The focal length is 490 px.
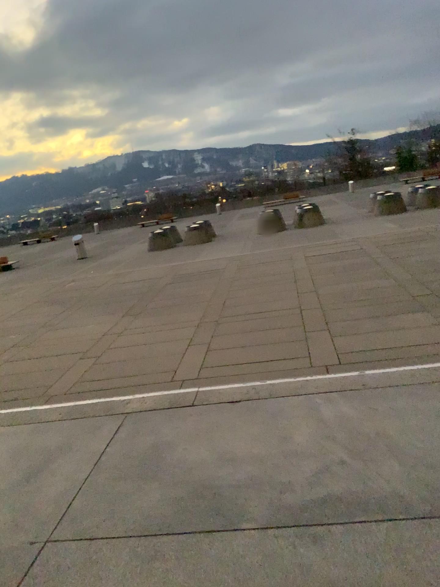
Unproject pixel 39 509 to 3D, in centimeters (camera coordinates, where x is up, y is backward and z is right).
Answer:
(-124, -272, -101)

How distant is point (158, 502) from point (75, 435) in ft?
3.79

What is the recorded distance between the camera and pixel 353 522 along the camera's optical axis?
2221 mm

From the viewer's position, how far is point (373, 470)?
2568 millimetres

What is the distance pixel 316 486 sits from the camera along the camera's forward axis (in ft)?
8.25

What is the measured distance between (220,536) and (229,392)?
5.39 ft

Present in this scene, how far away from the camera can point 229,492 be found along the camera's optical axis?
2.59 metres

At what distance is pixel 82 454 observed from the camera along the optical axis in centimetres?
325

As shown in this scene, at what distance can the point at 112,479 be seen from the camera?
2.90 meters

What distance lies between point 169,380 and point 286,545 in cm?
250

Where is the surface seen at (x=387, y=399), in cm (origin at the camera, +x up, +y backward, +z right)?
(-76, -333, 115)

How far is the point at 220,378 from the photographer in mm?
4406

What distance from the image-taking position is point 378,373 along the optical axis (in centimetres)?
361

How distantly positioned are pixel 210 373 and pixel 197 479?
1785 millimetres

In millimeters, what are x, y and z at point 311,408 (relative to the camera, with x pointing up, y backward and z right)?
(-840, -3383, 644)

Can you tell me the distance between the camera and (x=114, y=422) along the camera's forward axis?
3.65 meters
